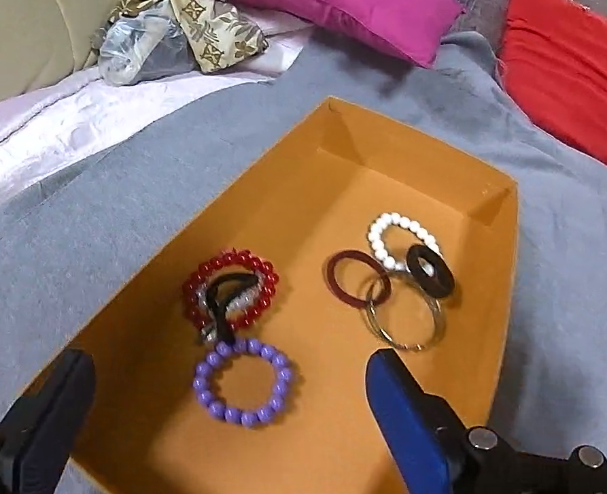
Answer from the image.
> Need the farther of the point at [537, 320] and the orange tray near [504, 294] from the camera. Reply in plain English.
The point at [537, 320] is further.
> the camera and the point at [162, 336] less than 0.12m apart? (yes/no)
No.
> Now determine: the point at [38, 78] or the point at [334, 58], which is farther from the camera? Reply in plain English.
That's the point at [334, 58].
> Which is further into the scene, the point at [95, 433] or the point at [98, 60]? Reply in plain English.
That would be the point at [98, 60].
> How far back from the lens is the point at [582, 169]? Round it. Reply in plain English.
Maybe 0.57m.
